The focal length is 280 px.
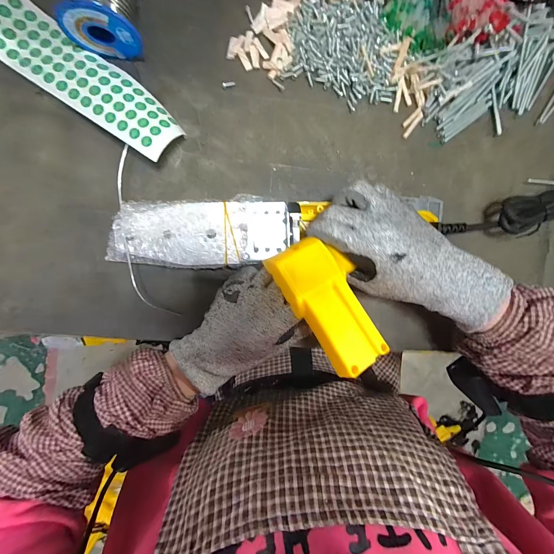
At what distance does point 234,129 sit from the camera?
29.6 cm

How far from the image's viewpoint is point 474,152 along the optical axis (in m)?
0.32

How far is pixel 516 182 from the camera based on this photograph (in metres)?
0.33

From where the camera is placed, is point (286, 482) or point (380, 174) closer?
point (286, 482)

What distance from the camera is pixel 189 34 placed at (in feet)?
0.92

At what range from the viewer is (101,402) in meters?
0.27

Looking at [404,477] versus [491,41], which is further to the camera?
[491,41]

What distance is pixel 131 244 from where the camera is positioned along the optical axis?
0.27m

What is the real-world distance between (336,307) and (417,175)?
7.80 inches

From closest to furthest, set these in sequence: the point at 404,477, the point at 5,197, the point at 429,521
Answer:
the point at 429,521
the point at 404,477
the point at 5,197

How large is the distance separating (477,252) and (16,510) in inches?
21.52

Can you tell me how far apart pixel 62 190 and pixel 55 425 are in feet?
0.73

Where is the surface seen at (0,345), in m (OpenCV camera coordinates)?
(-0.987, 0.243, 1.010)

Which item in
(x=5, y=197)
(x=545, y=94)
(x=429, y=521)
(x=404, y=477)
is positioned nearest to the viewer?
(x=429, y=521)

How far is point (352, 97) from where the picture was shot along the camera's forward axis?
30.1 cm

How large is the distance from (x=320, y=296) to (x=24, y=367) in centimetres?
127.2

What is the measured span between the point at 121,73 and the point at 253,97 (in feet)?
0.41

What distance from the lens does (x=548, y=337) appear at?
0.736 feet

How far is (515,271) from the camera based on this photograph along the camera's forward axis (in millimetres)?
357

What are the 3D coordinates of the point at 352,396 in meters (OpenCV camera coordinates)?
(0.088, 0.141, 0.332)

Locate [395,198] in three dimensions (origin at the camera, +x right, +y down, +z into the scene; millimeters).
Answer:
(107, -70, 254)

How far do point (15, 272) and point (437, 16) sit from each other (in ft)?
1.63

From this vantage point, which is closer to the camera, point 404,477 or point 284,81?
point 404,477
